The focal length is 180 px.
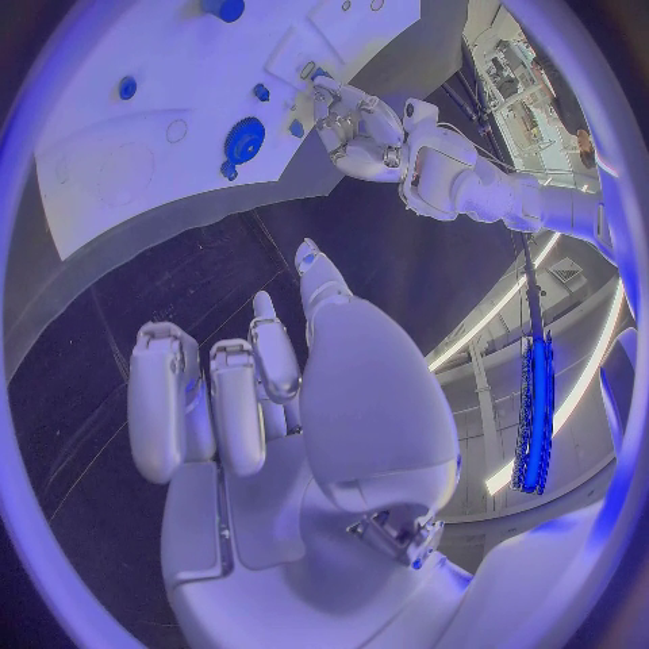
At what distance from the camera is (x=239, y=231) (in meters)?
0.786

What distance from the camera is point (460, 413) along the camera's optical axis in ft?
6.737

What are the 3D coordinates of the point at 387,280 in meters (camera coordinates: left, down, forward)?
(-0.399, -0.201, 0.995)

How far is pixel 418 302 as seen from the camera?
1.029 metres

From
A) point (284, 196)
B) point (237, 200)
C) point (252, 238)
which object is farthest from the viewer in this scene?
point (252, 238)

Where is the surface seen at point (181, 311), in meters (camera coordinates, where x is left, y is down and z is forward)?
(0.546, -0.040, 0.610)

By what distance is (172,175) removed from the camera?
149mm

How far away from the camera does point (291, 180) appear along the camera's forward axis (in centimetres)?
40.7

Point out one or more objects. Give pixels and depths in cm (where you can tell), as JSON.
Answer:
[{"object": "board", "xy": [122, 177]}, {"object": "blue gear", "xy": [244, 139], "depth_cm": 17.9}]

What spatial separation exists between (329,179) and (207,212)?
0.472 meters

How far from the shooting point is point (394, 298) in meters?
1.033

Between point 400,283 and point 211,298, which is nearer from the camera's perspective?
point 211,298

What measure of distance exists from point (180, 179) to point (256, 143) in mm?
109

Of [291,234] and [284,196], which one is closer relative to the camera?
[284,196]

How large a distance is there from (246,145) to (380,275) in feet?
3.008

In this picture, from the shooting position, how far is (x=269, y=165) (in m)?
0.295

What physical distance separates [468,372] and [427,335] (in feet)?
6.891

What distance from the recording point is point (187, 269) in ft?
2.055
